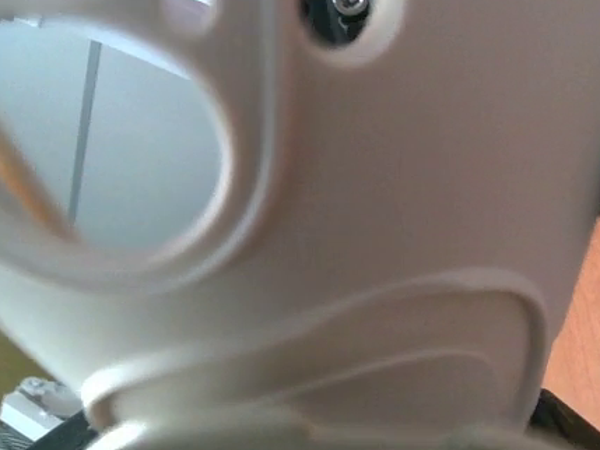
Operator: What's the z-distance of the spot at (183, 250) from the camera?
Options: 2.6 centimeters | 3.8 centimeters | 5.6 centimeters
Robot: 5.6 centimeters
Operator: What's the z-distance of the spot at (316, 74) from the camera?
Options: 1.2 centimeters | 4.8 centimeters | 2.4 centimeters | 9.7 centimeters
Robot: 4.8 centimeters
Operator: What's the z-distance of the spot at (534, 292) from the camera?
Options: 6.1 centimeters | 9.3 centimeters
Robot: 6.1 centimeters
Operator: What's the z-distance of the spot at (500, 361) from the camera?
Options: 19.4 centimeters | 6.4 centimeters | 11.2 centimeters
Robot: 6.4 centimeters
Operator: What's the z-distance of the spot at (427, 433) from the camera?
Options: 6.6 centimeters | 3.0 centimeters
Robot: 6.6 centimeters
